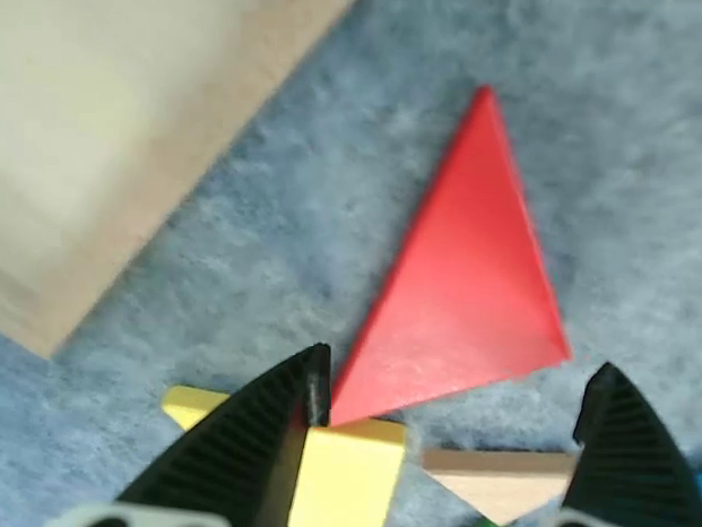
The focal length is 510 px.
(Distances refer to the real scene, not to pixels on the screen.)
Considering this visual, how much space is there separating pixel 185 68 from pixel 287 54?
0.02 meters

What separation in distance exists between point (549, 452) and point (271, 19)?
0.440 feet

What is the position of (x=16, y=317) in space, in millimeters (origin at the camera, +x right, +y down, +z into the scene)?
(-84, 13, 130)

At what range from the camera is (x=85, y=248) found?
0.12 meters

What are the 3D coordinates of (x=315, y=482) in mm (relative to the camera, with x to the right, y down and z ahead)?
(-10, 64, 149)

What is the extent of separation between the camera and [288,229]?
123 millimetres

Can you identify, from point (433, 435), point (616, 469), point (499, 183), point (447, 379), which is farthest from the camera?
point (433, 435)

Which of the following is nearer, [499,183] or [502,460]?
[499,183]

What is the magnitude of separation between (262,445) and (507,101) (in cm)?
8.4

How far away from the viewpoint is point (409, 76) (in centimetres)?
10.7

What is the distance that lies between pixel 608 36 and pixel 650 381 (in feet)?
0.29

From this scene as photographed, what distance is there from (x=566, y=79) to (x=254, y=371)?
10.6cm

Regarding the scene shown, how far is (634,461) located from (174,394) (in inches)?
4.47

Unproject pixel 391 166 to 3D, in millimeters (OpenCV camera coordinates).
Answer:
(9, -22, 115)

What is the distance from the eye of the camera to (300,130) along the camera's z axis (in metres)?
0.11

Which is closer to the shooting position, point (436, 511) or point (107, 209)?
point (107, 209)

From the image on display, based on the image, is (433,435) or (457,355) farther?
(433,435)

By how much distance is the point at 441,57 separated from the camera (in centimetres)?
10.4

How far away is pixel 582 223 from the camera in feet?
0.39

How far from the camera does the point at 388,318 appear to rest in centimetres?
12.3

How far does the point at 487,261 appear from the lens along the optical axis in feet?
0.38

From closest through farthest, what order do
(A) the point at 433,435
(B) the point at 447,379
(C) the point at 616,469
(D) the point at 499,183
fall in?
(C) the point at 616,469 → (D) the point at 499,183 → (B) the point at 447,379 → (A) the point at 433,435

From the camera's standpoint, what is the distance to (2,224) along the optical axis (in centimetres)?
12.6
